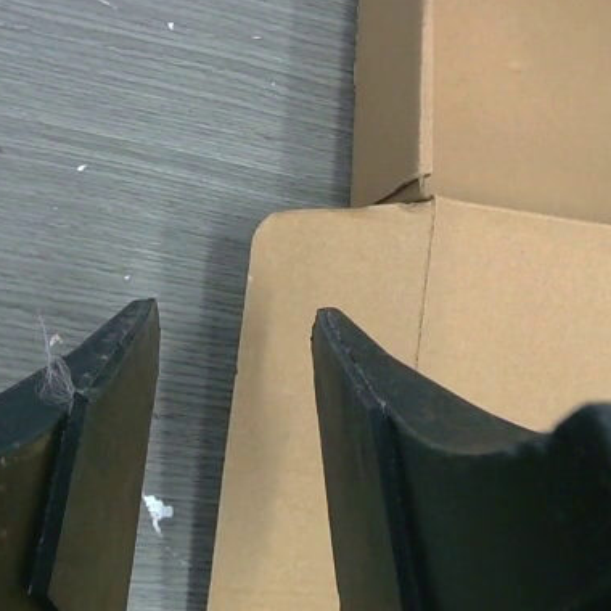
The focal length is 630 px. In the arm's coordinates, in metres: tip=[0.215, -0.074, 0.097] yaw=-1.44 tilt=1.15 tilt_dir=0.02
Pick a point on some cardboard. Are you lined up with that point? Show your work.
Cardboard: pixel (536, 314)
Going straight down, the gripper lands at: (172, 344)
Gap right in the image ≈ 0.111 m
Gap up in the image ≈ 0.008 m
Image right, in the arm's axes = (cos(yaw), sin(yaw)) = (cos(-1.44), sin(-1.44)) = (0.130, -0.991)
Image up, in the arm's axes = (-sin(yaw), cos(yaw)) = (0.991, 0.130)
Move = gap right × image right + gap up × image up = 0.111 × (0.130, -0.991) + 0.008 × (0.991, 0.130) = (0.022, -0.109) m
Goal = tip + move = (0.215, -0.074) + (0.022, -0.109) = (0.237, -0.183) m
Distance to move = √(0.022² + (-0.109)²) = 0.111 m
Lined up (within 0.02 m)? 0.111 ≥ 0.02, so no
